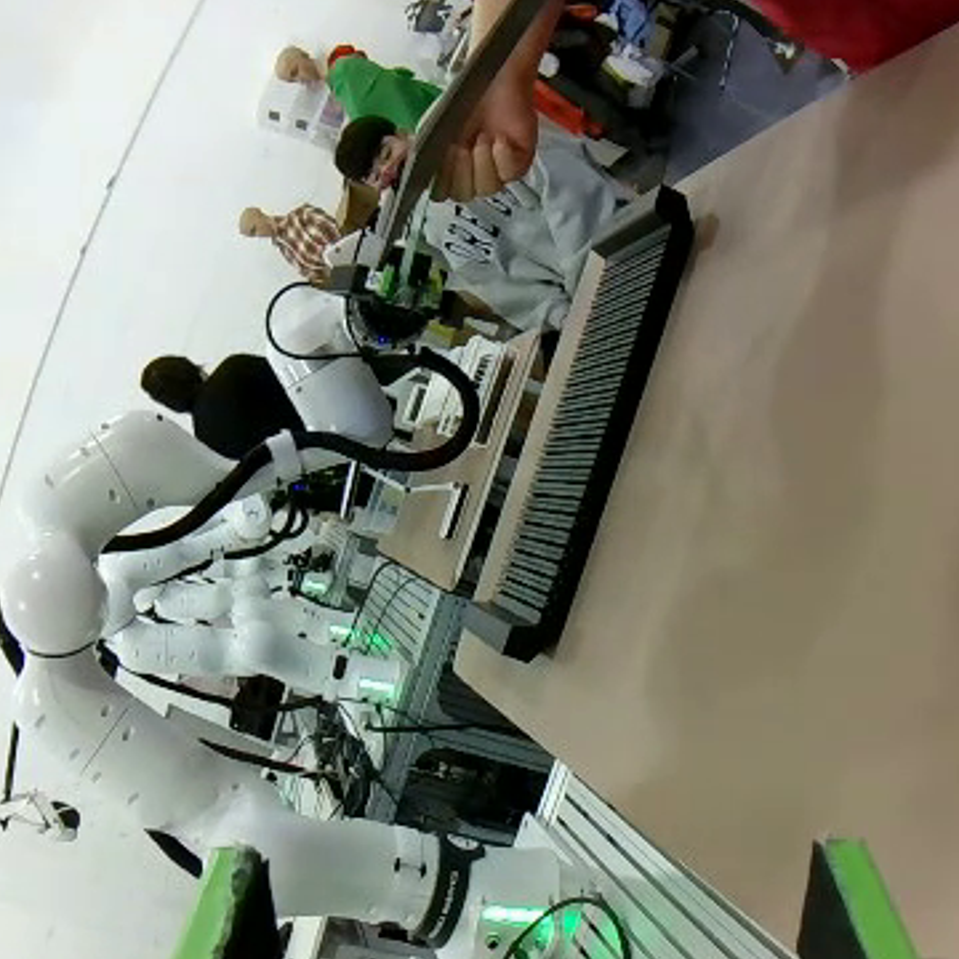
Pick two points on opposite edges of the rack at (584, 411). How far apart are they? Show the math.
Physical size ~ 47.7 cm
Edge pixels: (502, 655), (662, 191)
Size in the image = sqrt((662 - 502)**2 + (655 - 191)**2) = 491 px
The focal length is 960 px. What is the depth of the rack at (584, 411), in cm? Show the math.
Depth = focal length * physical size / size in the image = 960 * 47.7 / 491 = 93.3 cm
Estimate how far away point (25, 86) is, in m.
4.242
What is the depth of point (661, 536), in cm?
75.9
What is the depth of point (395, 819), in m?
2.124
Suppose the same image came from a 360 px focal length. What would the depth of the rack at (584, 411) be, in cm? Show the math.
Depth = focal length * physical size / size in the image = 360 * 47.7 / 491 = 35.0 cm
